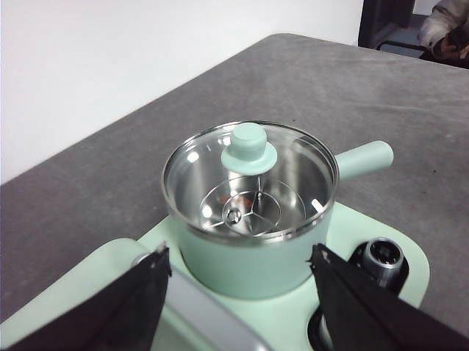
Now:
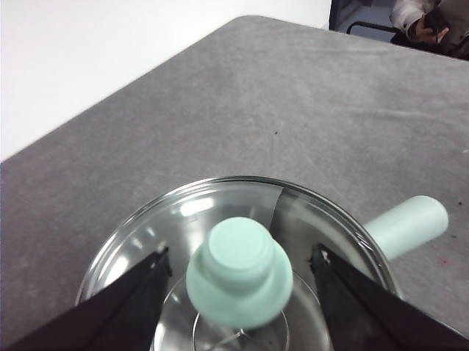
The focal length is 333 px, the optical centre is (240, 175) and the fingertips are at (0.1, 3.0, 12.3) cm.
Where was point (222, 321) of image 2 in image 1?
[239, 171]
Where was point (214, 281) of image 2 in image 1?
[236, 155]
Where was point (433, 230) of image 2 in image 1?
[382, 160]
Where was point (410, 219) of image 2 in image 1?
[366, 154]
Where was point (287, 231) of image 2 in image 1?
[286, 161]
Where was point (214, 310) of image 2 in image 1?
[235, 167]
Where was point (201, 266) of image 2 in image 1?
[229, 150]
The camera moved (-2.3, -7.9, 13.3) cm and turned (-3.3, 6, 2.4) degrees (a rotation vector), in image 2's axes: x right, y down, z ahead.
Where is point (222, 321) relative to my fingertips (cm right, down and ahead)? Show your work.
In image 1: (239, 171)
Lens distortion: small
With the camera's turn undone = (239, 171) rotated by (3.3, -6, -2.4) degrees = (203, 152)
Parallax in y = 152 − 321 = -169 px
Pixels from centre = 152 − 175 = -23 px
Depth = (focal length × move down − pixels from centre × move ahead) / parallax = (333 × (-7.9) − (-23) × 13.3) / (-169) = (-2630.7 − (-305.9)) / (-169) = -2324.8 / (-169) = 13.8 cm
Right of the camera = (x − centre x) × depth / focal length = (222 − 240) × 13.8 / 333 = -0.7 cm
Down from the camera = (y − centre y) × depth / focal length = (321 − 175) × 13.8 / 333 = 6.1 cm
From the fingertips = (right, down, depth) − fingertips = (-0.7, 6.1, 13.8) − (0.1, 3.0, 12.3) = (-0.8, 3.1, 1.5) cm
Between the fingers? no
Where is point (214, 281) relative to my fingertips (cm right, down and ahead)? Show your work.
In image 1: (236, 155)
Lens distortion: small
With the camera's turn undone = (236, 155) rotated by (3.3, -6, -2.4) degrees = (200, 136)
Parallax in y = 136 − 281 = -145 px
Pixels from centre = 136 − 175 = -39 px
Depth = (focal length × move down − pixels from centre × move ahead) / parallax = (333 × (-7.9) − (-39) × 13.3) / (-145) = (-2630.7 − (-518.7)) / (-145) = -2112 / (-145) = 14.6 cm
Right of the camera = (x − centre x) × depth / focal length = (214 − 240) × 14.6 / 333 = -1.1 cm
Down from the camera = (y − centre y) × depth / focal length = (281 − 175) × 14.6 / 333 = 4.6 cm
From the fingertips = (right, down, depth) − fingertips = (-1.1, 4.6, 14.6) − (0.1, 3.0, 12.3) = (-1.2, 1.6, 2.3) cm
Between the fingers? no
